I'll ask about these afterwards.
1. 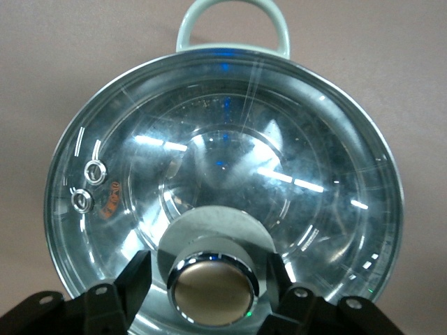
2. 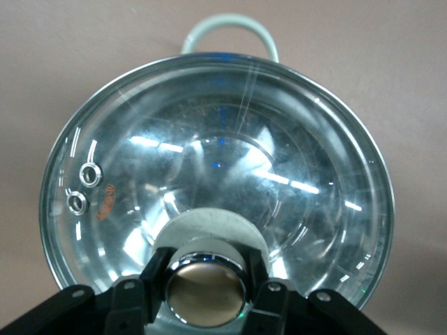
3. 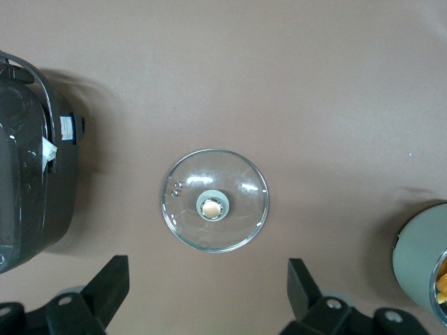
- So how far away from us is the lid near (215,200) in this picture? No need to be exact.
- Roughly 0.56 m from the viewpoint.
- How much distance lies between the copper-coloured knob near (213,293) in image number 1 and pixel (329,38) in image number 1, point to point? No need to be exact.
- Around 0.27 m, point to point.
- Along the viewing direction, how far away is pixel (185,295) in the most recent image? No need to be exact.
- I'd say 0.65 m.
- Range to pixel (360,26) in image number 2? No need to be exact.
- Approximately 0.29 m.
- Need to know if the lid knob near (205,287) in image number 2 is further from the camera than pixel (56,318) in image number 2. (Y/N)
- Y
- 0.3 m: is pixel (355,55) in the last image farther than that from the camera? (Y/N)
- Y
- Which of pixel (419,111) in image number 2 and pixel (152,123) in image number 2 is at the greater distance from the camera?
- pixel (419,111) in image number 2
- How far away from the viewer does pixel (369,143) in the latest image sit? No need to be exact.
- I'd say 0.59 m.
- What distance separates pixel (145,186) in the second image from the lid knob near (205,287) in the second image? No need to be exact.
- Approximately 0.10 m.
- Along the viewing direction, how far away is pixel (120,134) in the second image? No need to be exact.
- I'd estimate 0.19 m.
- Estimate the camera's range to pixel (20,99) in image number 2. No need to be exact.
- About 0.32 m from the camera.
